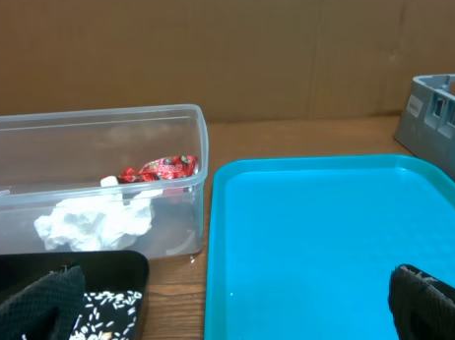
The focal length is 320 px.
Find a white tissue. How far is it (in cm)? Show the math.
Pixel: (94, 223)
Opposite edges: (36, 229), (151, 218)
Size in the image = √((151 − 36)² + (229 − 218)²) = 116 px
Physical size ≈ 9.8 cm
Depth = focal length × physical size / size in the image = 320 × 9.8 / 116 = 27.0 cm
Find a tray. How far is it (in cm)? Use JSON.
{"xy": [323, 220], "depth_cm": 36.5}
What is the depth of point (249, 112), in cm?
61.7
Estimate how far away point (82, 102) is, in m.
0.601
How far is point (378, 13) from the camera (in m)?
0.532
